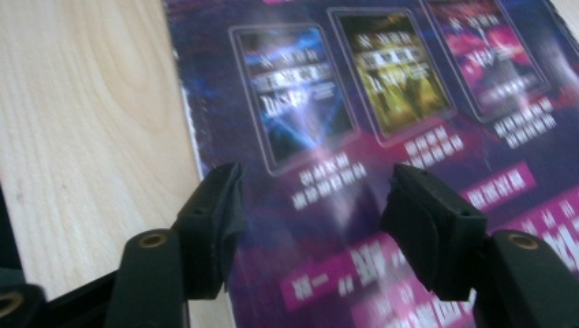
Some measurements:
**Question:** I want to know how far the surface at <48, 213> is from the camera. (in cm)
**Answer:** Relative to the camera, the surface at <48, 213> sits at a depth of 11.5 cm.

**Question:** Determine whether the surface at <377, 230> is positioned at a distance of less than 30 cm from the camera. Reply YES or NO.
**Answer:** YES.

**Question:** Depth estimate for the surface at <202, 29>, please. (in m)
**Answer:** The z-distance from the camera to the surface at <202, 29> is 0.140 m.

